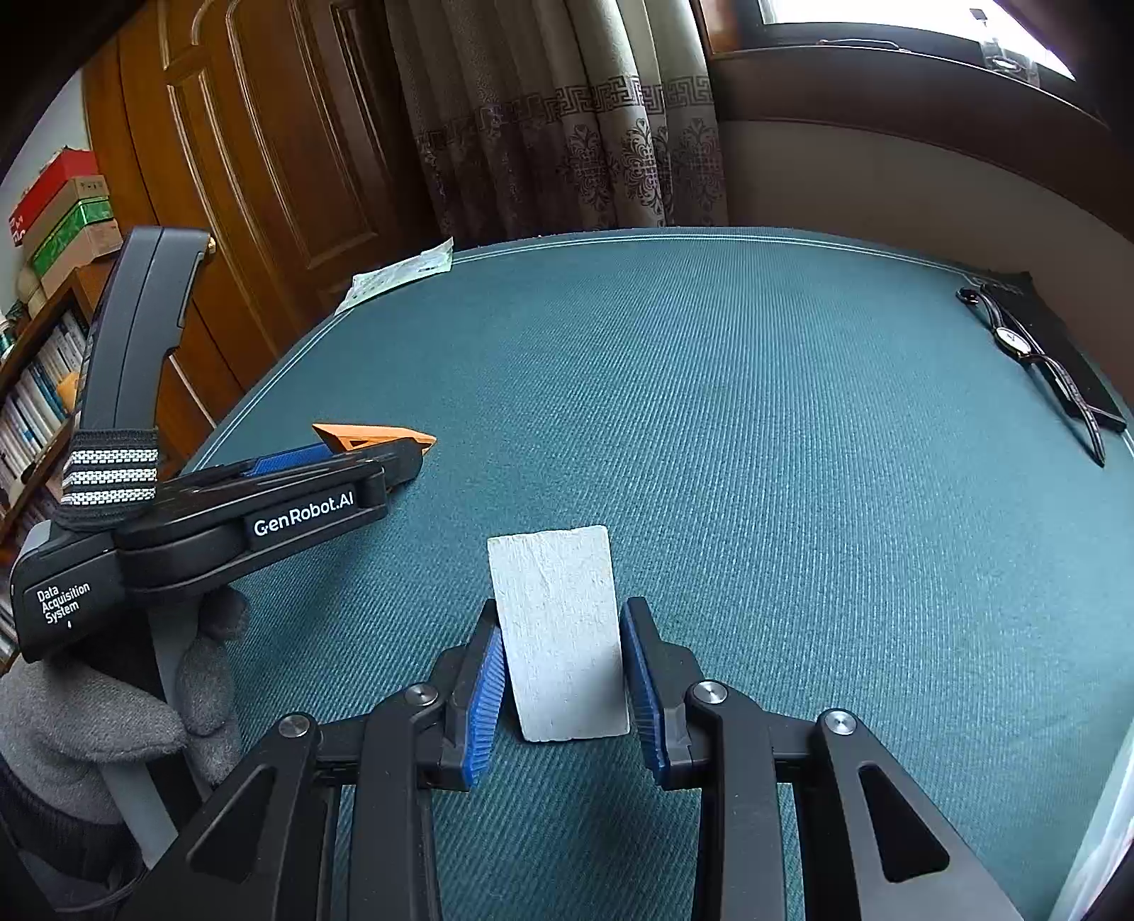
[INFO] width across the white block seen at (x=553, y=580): 28 millimetres.
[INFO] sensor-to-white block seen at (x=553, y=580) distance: 102 millimetres.
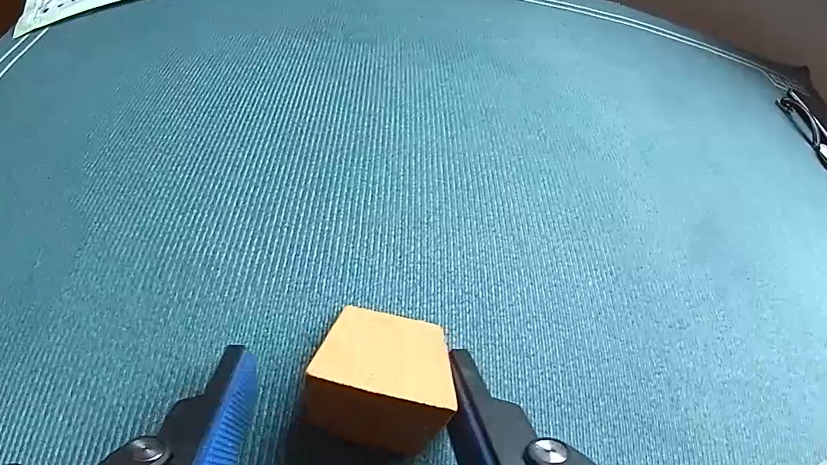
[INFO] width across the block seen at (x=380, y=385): 33 millimetres.
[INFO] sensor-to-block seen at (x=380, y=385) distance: 97 millimetres.
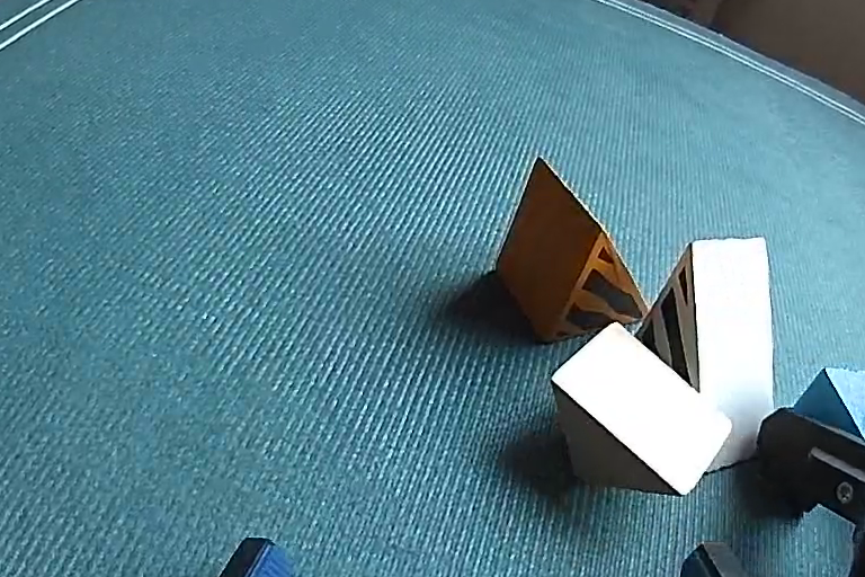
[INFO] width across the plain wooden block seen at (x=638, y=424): 38 millimetres.
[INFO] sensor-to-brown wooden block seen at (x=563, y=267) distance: 171 millimetres.
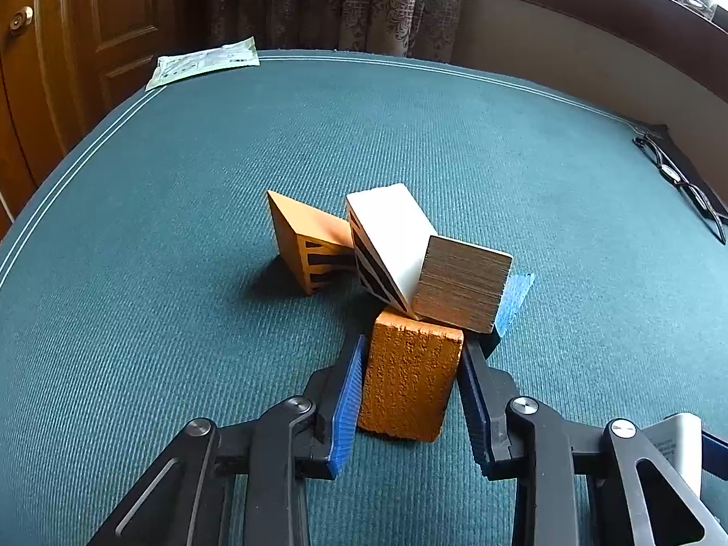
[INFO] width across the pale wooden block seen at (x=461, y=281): 28 millimetres.
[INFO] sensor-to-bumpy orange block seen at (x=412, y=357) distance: 106 millimetres.
